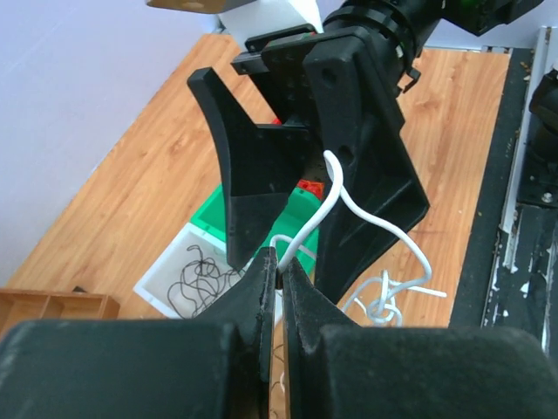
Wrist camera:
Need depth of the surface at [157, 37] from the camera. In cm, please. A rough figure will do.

Roughly 84 centimeters.

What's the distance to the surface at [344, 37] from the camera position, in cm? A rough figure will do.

Roughly 14 centimeters.

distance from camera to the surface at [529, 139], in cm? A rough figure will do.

Roughly 56 centimeters.

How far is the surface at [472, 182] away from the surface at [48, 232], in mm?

Roughly 747 millimeters.

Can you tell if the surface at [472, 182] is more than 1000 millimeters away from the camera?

No.

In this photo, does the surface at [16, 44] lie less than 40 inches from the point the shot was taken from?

Yes.

